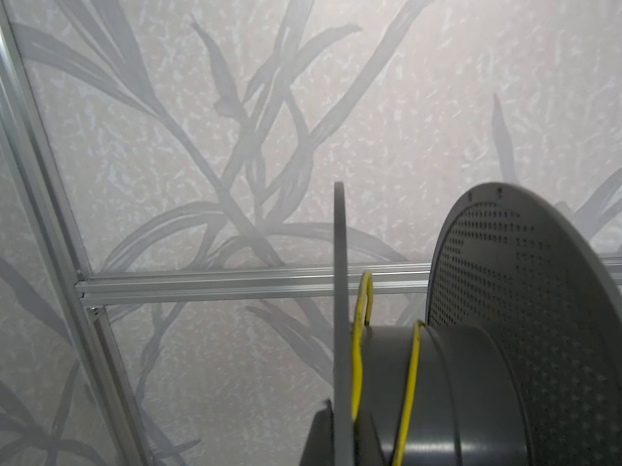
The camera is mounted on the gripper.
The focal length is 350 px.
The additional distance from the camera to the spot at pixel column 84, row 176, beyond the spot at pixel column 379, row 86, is 7.5 cm.
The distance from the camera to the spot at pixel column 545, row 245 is 9.4 cm.
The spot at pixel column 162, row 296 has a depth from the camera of 49.2 cm.
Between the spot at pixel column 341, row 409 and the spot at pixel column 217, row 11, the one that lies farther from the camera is the spot at pixel column 217, row 11.
